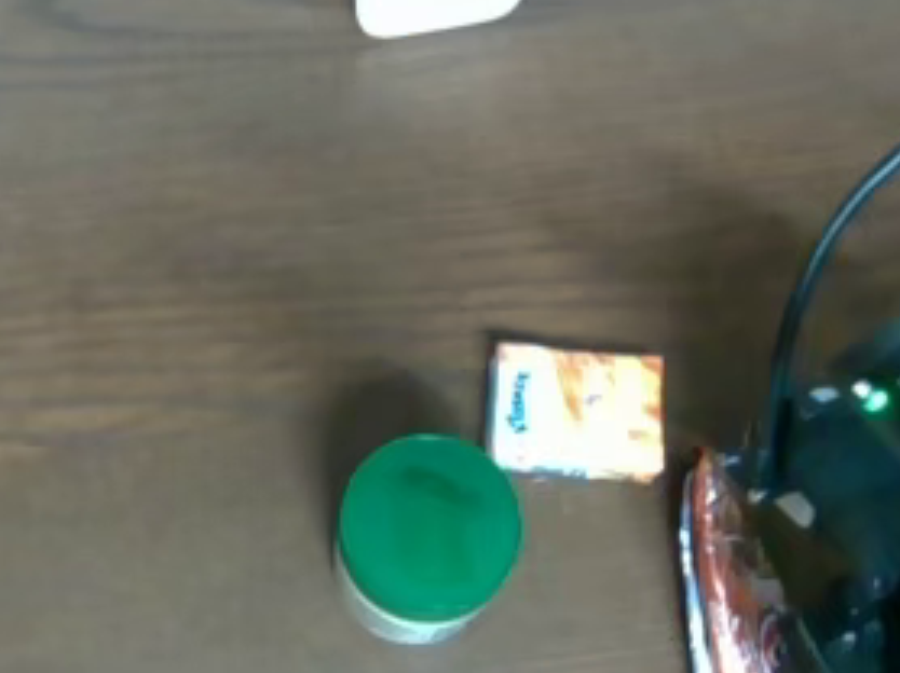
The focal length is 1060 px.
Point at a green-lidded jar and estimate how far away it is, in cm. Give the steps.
Location: (428, 506)
Endpoints: (338, 538), (519, 538)
Apparent size = 519 - 338 = 181 px
Actual size: about 6.4 cm
Depth = focal length * actual size / apparent size = 1060 * 6.4 / 181 = 37.5 cm
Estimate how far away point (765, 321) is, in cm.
49.4
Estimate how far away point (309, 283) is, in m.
0.499
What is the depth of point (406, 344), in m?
0.488
